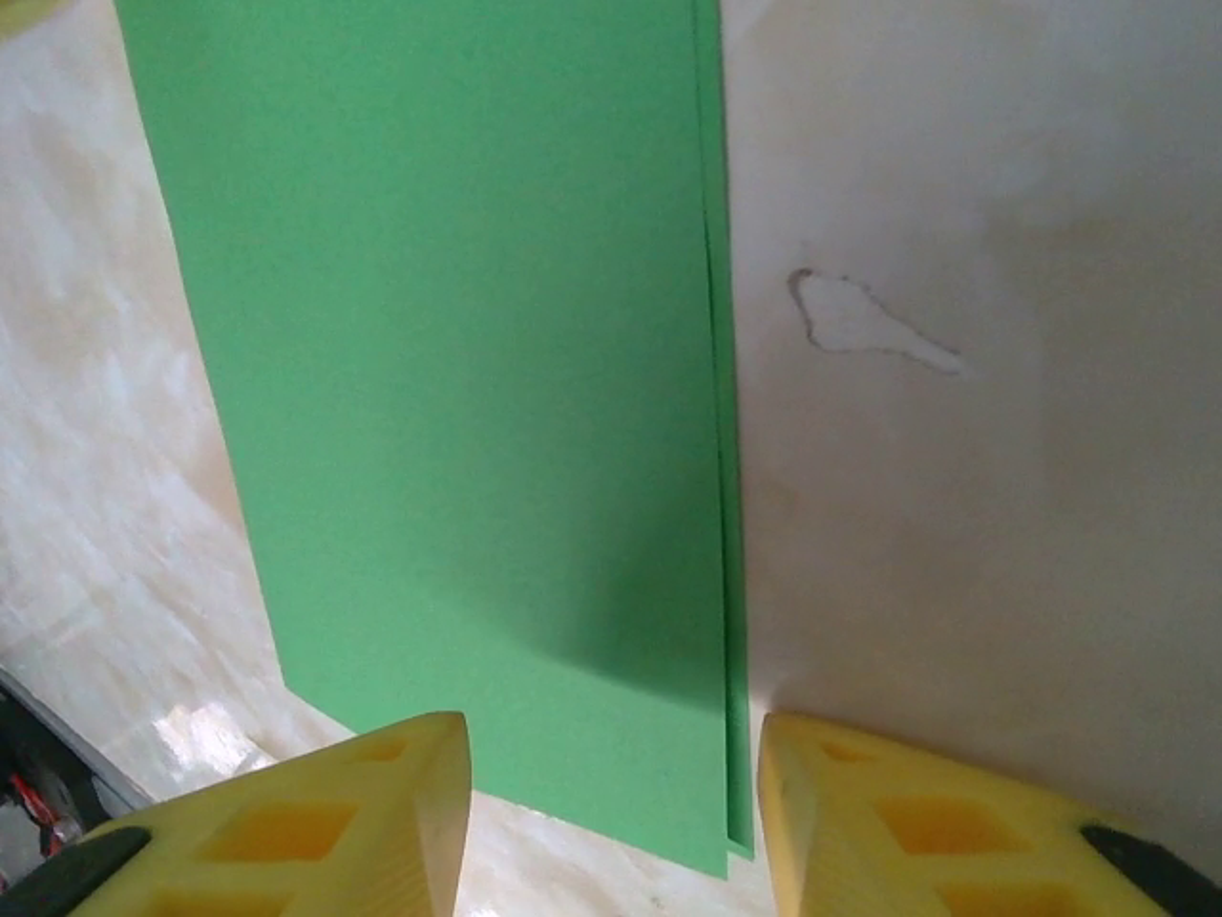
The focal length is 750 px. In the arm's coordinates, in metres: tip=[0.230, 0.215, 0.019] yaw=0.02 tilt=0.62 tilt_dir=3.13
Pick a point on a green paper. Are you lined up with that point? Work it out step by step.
Green paper: at (447, 209)
Spot straight below the gripper: (659, 704)
Error right in the image ≈ -0.031 m
Error up in the image ≈ 0.062 m
Image right, in the arm's axes = (cos(yaw), sin(yaw)) = (cos(0.02), sin(0.02)) = (1.000, 0.020)
Image up, in the arm's axes = (-sin(yaw), cos(yaw)) = (-0.020, 1.000)
Move = error right × image right + error up × image up = -0.031 × (1.000, 0.020) + 0.062 × (-0.020, 1.000) = (-0.032, 0.061) m
New position = tip + move = (0.230, 0.215) + (-0.032, 0.061) = (0.198, 0.276) m
Distance to move = √((-0.032)² + 0.061²) = 0.069 m
Lined up (within 0.02 m)? 0.069 ≥ 0.02, so no
